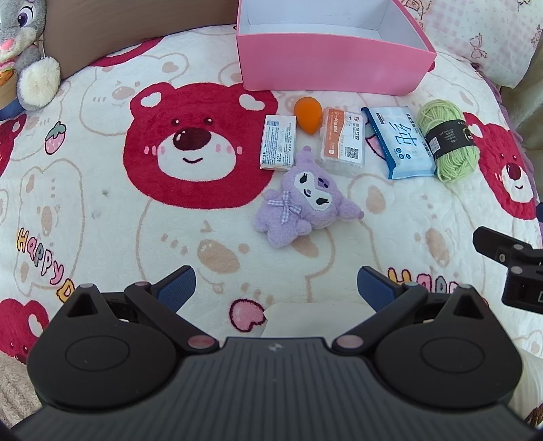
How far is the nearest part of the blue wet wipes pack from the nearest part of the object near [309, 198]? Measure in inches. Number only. 3
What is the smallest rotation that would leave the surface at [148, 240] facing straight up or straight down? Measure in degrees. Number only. 0
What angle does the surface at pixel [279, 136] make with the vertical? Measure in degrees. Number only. 89
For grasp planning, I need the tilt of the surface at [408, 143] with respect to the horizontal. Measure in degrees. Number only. 5
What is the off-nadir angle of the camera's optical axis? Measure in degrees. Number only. 18
